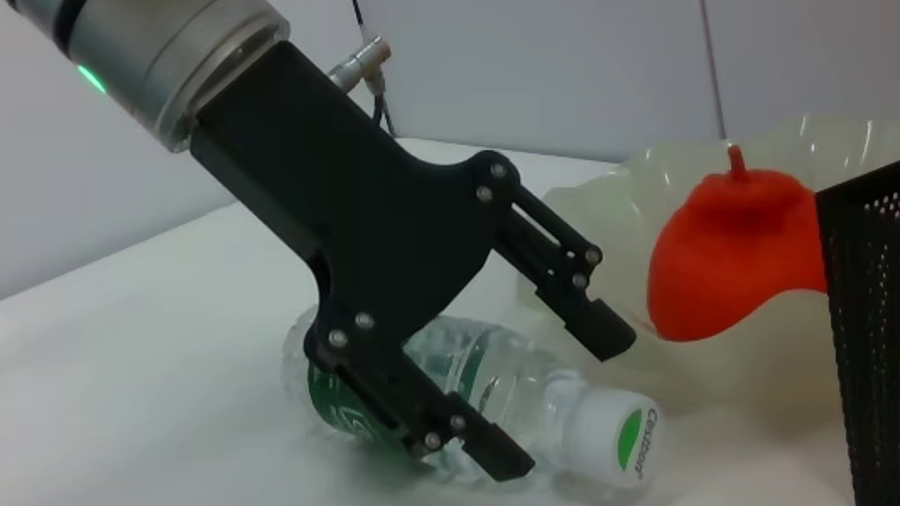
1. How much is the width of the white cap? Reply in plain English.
3 centimetres
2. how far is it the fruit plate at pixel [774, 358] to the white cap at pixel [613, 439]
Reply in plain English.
That's roughly 7 centimetres.
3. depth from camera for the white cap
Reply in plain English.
34 centimetres or so.
